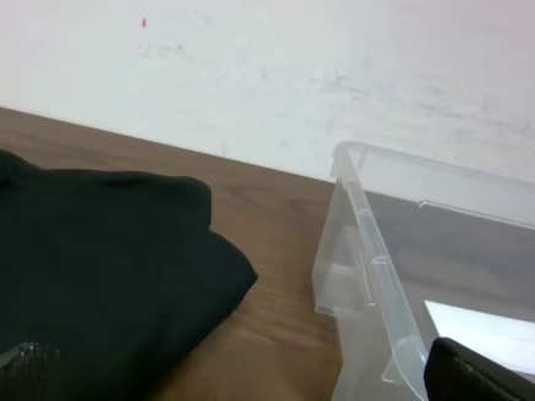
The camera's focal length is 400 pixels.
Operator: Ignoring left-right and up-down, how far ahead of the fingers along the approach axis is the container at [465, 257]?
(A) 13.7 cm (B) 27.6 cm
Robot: (B)
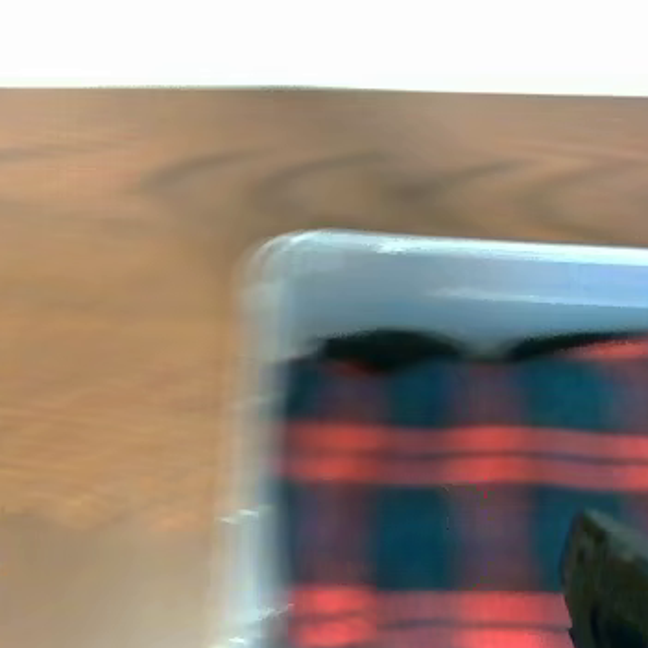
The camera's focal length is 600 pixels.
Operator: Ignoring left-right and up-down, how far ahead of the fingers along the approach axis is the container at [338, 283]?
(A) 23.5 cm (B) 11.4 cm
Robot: (A)
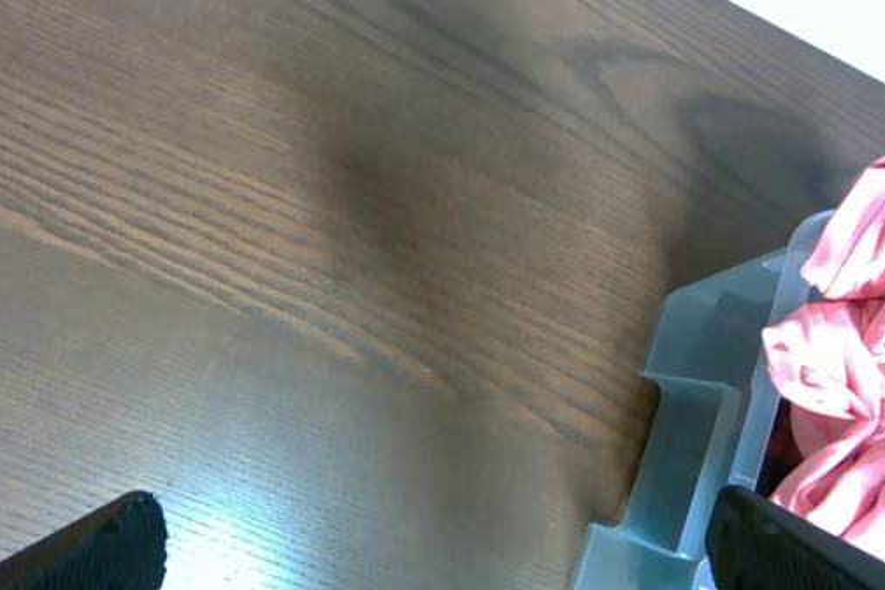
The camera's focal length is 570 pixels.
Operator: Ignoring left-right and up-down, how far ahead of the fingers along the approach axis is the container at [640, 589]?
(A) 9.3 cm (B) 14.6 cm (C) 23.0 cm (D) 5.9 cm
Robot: (B)
